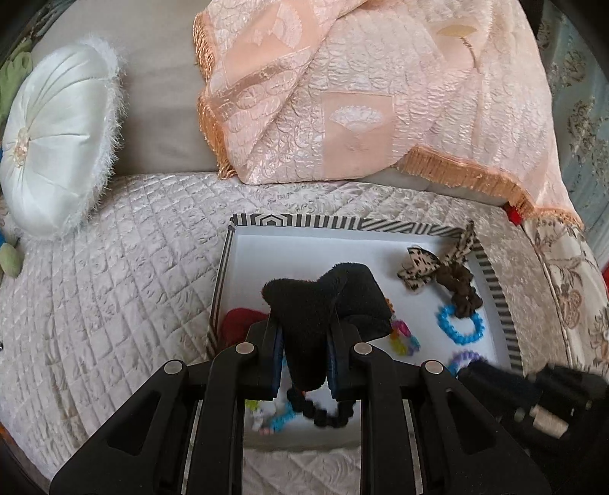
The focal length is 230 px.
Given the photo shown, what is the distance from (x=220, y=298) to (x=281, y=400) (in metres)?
0.106

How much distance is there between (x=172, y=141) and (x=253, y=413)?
42.6 centimetres

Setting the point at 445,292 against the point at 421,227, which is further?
the point at 421,227

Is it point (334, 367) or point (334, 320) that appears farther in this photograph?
point (334, 320)

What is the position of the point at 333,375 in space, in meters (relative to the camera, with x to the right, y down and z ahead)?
(0.011, 0.042, 0.071)

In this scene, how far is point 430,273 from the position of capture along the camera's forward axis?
24.6 centimetres

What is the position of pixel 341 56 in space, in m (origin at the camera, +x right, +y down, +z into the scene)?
(0.055, -0.265, 0.238)

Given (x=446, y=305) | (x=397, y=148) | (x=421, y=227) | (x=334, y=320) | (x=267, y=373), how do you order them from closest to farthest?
(x=267, y=373) → (x=334, y=320) → (x=446, y=305) → (x=421, y=227) → (x=397, y=148)

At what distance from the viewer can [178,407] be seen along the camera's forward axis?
5.2 centimetres

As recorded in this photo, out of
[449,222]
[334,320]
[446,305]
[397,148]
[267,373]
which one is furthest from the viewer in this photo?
[449,222]

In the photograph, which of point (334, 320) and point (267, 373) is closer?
point (267, 373)

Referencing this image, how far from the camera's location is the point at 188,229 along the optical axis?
11.02 inches

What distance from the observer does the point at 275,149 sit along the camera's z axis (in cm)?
31.7

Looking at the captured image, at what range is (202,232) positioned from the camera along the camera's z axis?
279 mm

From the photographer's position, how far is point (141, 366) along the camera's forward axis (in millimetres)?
171

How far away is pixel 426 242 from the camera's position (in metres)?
0.291

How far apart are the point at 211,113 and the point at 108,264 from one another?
0.810 feet

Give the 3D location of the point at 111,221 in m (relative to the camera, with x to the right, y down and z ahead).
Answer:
(-0.299, -0.044, 0.279)

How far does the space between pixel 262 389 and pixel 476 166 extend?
0.441 m

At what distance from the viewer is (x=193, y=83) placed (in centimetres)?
27.1

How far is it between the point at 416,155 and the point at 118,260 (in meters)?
0.456

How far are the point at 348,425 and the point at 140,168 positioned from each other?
1.742 feet

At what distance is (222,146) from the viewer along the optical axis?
1.035ft
